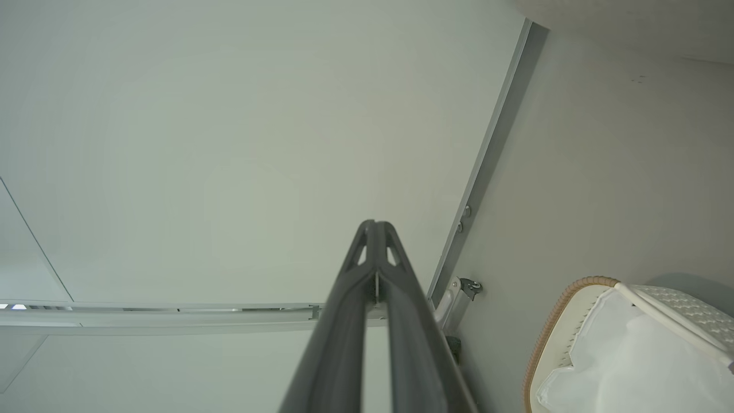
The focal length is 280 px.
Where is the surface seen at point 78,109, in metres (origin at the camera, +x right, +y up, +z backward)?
(-0.600, 0.244, -0.553)

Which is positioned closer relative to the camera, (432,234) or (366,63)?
(366,63)

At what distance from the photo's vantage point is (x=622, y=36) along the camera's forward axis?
0.904ft

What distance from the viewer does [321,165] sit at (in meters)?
0.733

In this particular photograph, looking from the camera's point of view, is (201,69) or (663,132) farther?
(201,69)

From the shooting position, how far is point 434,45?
0.610 metres

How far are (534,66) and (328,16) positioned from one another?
51.1cm

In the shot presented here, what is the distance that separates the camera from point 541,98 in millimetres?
664

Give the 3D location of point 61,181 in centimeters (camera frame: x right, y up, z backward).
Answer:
(-71.9, 10.5, -62.5)

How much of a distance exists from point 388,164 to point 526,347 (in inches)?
22.91

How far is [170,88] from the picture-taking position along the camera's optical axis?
0.571 m

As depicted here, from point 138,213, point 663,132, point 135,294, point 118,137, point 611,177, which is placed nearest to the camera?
point 663,132

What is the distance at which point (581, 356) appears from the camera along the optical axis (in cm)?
44.0

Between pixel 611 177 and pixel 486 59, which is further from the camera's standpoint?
pixel 486 59

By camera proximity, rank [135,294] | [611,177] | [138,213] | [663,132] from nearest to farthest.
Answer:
[663,132], [611,177], [138,213], [135,294]

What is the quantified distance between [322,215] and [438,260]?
17.89 inches

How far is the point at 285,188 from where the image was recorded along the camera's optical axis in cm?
74.9

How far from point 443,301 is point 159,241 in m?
0.876

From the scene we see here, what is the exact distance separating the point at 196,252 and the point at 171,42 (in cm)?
52.7

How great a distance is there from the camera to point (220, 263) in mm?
843

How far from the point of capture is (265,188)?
738 mm

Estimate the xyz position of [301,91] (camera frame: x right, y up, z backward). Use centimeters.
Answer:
(-14.6, 30.2, -62.7)

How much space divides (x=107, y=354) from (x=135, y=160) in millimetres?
536
